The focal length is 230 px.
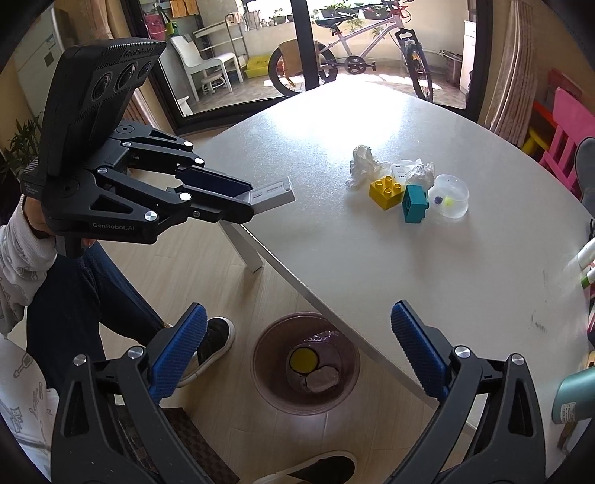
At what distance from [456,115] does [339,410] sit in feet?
2.60

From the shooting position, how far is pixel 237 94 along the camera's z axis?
6.301 feet

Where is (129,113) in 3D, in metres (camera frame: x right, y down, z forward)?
(-1.161, -0.881, 1.070)

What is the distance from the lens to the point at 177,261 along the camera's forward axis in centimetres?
83.2

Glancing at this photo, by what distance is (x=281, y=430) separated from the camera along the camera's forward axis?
1.511 ft

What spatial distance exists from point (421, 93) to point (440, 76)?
1260mm

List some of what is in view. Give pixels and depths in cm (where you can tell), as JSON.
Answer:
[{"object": "clear dome", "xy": [450, 196]}, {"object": "yellow disc", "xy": [303, 360], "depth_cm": 54.7}]

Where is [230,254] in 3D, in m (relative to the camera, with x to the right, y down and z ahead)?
(-0.247, 0.046, 0.812)

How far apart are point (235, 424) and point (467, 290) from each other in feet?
2.16

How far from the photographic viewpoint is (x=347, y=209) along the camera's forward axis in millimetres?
266

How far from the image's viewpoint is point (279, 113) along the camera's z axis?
1.484ft

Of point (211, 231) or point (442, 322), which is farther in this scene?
point (211, 231)

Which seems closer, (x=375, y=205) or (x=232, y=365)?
(x=375, y=205)

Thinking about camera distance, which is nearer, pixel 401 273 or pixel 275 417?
pixel 401 273

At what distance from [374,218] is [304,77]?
1.29m

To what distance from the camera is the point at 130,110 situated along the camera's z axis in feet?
3.46

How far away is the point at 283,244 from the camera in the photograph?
0.25 meters

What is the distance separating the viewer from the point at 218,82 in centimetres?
211.0
